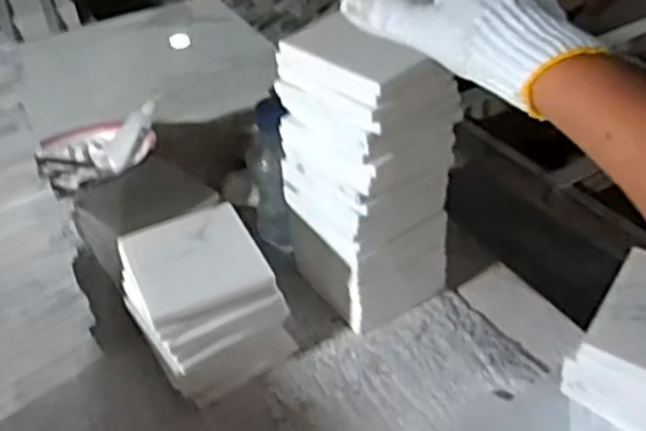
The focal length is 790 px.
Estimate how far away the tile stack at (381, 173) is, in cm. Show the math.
Edges: (336, 12), (361, 333)
Actual span ≈ 27.6 cm
Span in the image = √((361 - 336)² + (333 - 12)²) = 322 px
Distance = focal length · actual span / span in the image = 790 · 27.6 / 322 = 67.7 cm
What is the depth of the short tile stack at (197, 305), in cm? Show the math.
Edges: (160, 222), (252, 378)
Actual span ≈ 15.2 cm
Span in the image = √((252 - 160)² + (378 - 222)²) = 181 px
Distance = focal length · actual span / span in the image = 790 · 15.2 / 181 = 66.3 cm
